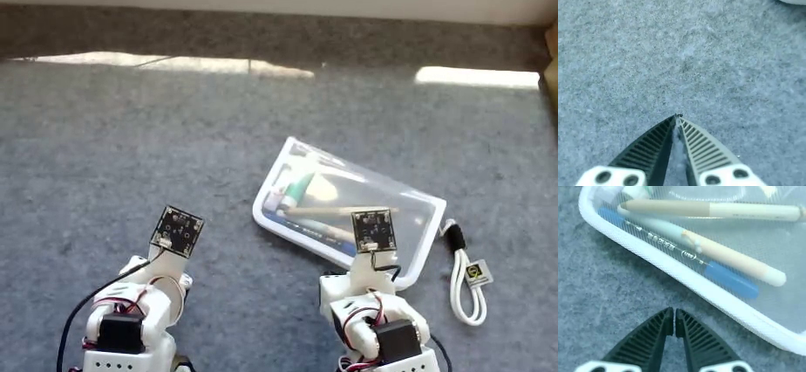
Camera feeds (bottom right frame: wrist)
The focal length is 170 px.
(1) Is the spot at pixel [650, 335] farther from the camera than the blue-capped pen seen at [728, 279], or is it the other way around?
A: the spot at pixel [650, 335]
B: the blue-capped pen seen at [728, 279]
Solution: B
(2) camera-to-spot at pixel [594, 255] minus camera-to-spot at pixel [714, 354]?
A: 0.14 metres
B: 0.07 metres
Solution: B
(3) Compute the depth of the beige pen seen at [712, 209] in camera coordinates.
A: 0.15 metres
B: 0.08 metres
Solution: A
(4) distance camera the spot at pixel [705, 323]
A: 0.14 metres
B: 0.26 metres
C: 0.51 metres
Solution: A
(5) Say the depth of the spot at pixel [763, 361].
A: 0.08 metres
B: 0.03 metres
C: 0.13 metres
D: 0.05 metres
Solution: C
